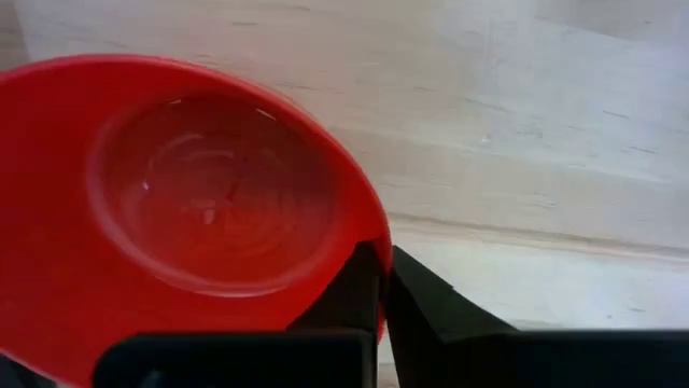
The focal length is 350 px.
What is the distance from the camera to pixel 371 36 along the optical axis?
112mm

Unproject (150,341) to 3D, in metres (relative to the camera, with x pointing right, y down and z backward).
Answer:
(-0.020, 0.014, -0.035)

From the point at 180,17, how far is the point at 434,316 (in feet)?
0.351

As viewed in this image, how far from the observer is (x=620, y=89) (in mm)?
127

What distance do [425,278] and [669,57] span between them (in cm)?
12.4

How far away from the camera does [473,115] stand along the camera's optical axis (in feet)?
0.429

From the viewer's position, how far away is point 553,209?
0.157 metres

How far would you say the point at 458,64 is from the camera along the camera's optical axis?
0.121 metres

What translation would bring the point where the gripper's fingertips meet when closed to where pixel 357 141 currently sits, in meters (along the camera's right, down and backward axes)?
(-0.006, -0.040, -0.022)

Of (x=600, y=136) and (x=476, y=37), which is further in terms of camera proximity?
(x=600, y=136)

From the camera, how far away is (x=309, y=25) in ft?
0.355

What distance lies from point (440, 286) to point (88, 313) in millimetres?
122

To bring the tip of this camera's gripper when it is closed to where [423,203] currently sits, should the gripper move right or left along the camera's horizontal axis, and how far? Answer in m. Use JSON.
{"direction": "right", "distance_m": 0.022}

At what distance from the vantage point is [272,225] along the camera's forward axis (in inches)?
5.15

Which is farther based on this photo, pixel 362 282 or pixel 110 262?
pixel 110 262

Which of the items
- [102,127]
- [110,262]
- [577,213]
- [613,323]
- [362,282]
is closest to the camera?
[362,282]

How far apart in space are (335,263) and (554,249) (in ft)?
0.379

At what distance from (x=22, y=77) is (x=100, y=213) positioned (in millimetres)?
52

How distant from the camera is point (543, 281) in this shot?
0.185m

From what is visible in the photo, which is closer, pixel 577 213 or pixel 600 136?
pixel 600 136

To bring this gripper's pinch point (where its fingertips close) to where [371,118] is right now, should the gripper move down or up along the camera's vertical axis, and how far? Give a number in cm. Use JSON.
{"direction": "up", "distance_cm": 4.8}

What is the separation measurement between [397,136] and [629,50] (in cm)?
8.4

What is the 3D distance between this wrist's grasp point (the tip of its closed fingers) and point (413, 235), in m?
0.053

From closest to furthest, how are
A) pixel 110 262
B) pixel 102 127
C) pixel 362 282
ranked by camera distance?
pixel 362 282
pixel 102 127
pixel 110 262

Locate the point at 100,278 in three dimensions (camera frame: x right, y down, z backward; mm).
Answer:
(-89, 29, -124)

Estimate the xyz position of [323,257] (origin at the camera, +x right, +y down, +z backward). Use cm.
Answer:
(-0.9, 2.2, -13.4)

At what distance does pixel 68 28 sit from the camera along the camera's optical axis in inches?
3.91
